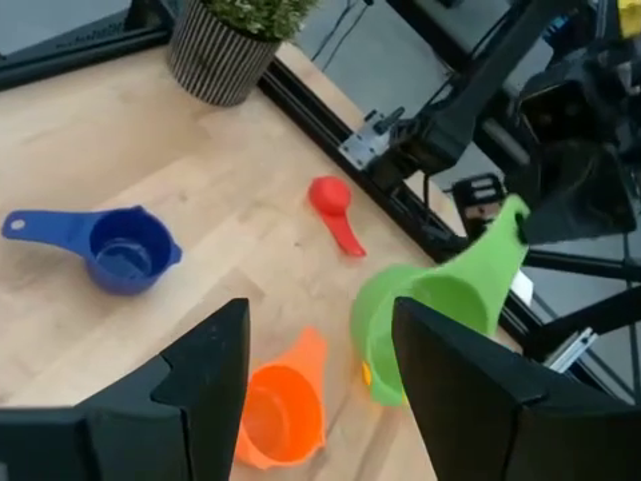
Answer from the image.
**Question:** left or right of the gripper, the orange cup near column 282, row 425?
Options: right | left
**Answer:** left

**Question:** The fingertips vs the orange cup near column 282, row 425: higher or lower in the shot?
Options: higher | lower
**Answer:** higher

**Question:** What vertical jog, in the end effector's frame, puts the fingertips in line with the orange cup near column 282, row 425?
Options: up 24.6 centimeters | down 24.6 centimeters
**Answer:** down 24.6 centimeters

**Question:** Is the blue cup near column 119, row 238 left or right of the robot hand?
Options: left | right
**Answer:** left

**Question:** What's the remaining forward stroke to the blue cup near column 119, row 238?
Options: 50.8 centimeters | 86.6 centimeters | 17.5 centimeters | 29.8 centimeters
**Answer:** 29.8 centimeters

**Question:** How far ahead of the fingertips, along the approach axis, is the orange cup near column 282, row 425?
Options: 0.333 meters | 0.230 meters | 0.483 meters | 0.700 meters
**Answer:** 0.230 meters

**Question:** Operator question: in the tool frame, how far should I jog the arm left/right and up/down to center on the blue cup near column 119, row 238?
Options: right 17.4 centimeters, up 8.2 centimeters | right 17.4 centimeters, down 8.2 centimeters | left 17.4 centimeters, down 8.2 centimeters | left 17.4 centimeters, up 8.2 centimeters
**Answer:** left 17.4 centimeters, down 8.2 centimeters

